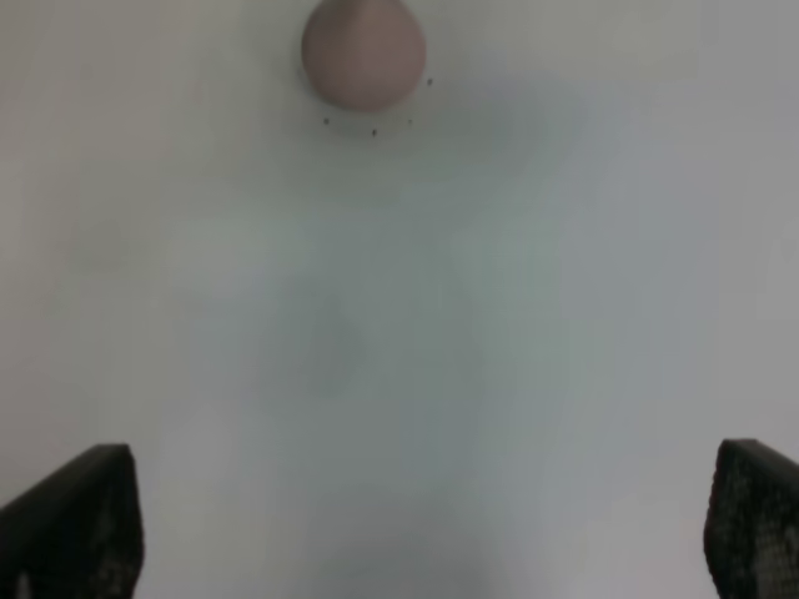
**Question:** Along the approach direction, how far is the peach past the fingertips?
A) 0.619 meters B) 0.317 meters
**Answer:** B) 0.317 meters

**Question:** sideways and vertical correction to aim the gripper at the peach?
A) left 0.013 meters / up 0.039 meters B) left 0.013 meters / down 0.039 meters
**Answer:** A) left 0.013 meters / up 0.039 meters

